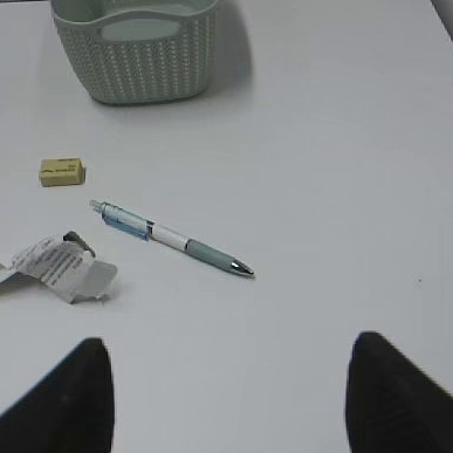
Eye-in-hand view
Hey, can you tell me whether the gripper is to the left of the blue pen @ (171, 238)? no
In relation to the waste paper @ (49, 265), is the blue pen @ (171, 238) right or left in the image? right
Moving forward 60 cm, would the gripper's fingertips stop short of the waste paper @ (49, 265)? no
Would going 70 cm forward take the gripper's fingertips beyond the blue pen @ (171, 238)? yes
